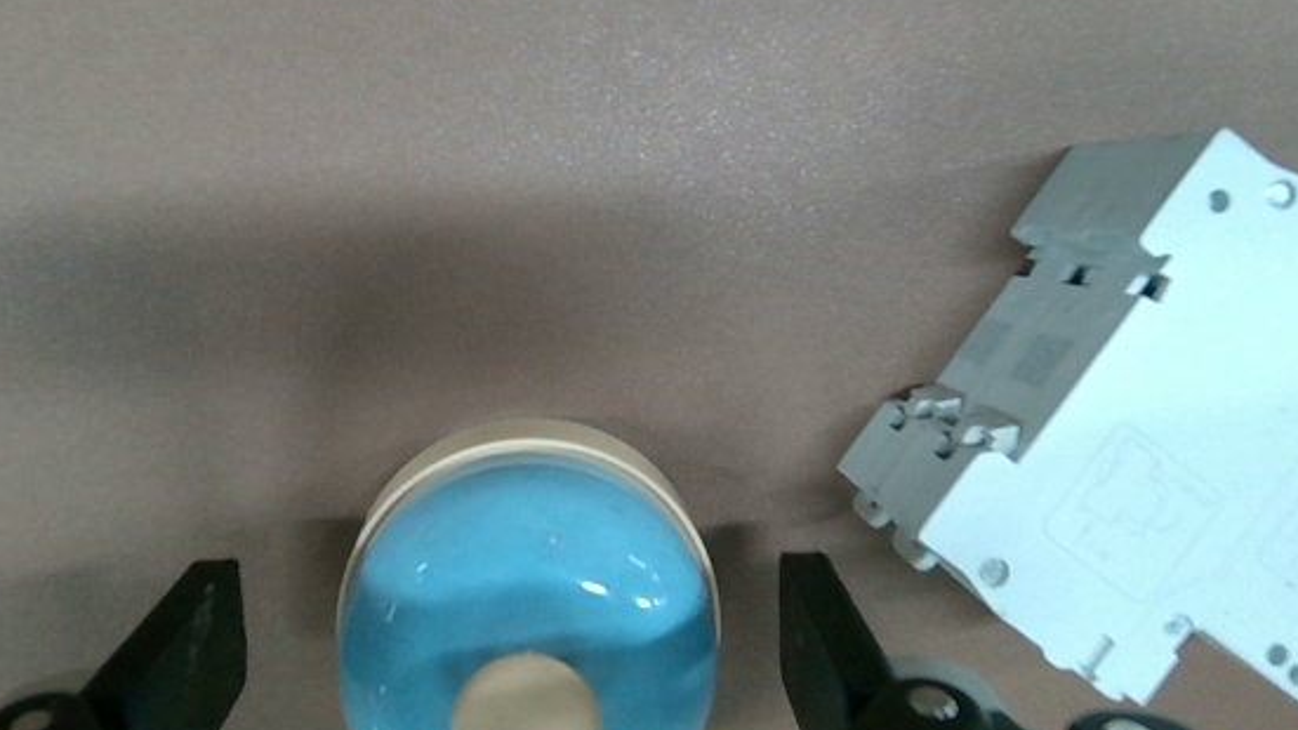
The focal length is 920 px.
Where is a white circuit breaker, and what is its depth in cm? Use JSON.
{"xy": [1131, 427], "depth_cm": 12.7}
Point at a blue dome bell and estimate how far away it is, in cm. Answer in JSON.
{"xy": [531, 629], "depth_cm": 12.4}
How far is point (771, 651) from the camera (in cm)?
16.1
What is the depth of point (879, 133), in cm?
15.8
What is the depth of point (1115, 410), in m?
0.13
